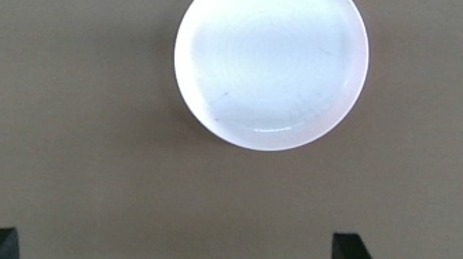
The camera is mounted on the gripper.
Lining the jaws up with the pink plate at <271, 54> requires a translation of 6.9 cm to the right and 1.6 cm up.
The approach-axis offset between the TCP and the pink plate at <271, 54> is 36.1 cm.
